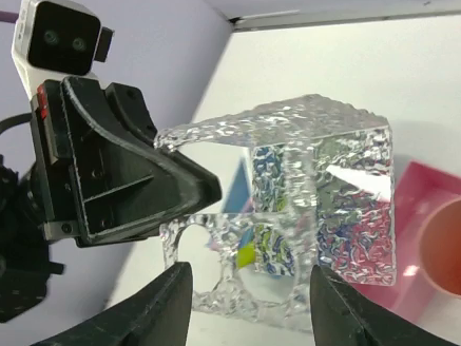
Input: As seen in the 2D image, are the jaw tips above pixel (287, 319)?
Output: yes
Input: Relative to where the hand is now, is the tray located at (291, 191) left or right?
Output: right
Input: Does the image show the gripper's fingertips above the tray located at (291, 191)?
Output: no
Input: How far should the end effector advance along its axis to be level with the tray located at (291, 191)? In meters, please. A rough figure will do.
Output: 0.05 m
